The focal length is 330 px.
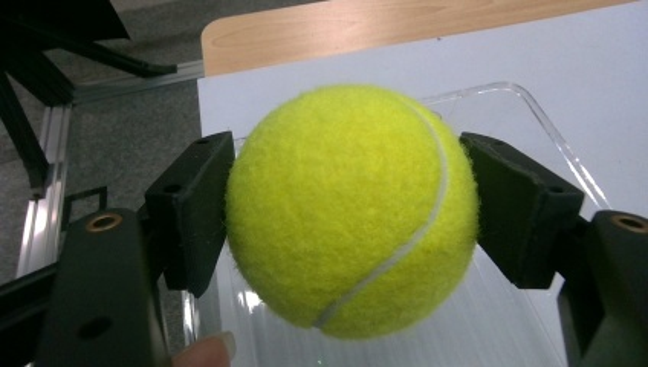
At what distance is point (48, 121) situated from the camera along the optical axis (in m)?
1.091

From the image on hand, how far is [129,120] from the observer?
1131mm

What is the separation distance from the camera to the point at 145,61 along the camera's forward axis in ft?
3.832

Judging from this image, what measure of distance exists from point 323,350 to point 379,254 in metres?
0.120

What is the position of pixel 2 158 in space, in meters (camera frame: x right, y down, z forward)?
(-1.015, -0.081, 1.040)

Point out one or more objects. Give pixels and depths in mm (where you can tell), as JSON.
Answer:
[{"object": "yellow tennis ball", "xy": [352, 210], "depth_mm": 78}, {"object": "clear plastic tray", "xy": [535, 121]}]

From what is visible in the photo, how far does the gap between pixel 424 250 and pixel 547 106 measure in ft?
0.758

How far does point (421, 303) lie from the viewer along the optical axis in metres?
0.082

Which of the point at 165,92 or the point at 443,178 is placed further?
the point at 165,92

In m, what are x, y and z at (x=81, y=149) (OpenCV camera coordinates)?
(-0.789, -0.113, 1.071)

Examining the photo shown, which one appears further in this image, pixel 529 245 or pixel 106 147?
pixel 106 147

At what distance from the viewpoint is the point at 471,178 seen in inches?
3.68

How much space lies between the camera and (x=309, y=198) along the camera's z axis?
0.080 metres

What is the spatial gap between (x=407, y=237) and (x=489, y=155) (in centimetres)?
3.6

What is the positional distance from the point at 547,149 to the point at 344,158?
18.6 cm

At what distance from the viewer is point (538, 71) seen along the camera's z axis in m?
0.261

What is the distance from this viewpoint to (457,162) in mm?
89

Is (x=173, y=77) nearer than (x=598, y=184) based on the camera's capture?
No
